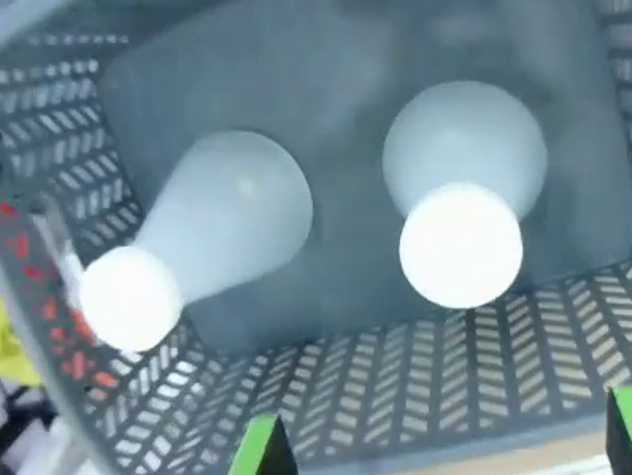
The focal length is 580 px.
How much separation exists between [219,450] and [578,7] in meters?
0.284

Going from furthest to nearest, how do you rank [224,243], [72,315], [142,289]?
[72,315] > [224,243] > [142,289]

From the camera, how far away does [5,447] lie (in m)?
1.438

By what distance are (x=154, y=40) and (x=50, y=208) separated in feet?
0.368

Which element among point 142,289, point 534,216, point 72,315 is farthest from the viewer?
point 534,216

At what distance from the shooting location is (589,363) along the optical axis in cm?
22.5

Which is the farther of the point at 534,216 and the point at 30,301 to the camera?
the point at 534,216

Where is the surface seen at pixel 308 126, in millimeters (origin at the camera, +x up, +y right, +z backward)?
(60, -5, -308)

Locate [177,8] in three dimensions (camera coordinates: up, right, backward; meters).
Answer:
(0.114, -0.072, -0.269)

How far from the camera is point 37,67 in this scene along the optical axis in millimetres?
264

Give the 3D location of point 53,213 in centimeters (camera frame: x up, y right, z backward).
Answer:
(1.3, -13.8, -28.1)

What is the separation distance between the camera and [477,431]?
0.704 feet

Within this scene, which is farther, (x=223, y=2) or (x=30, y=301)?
(x=223, y=2)

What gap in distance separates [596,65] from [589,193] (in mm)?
69

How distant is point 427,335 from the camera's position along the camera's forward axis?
0.304 metres

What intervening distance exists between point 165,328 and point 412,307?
0.533ft

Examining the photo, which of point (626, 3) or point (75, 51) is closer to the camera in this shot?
point (626, 3)

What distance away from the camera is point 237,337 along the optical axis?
36.1 centimetres

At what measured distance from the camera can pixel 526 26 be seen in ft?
0.872

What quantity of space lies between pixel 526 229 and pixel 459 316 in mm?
61

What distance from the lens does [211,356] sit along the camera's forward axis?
0.365m

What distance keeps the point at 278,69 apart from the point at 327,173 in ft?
0.208

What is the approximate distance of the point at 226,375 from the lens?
13.38 inches
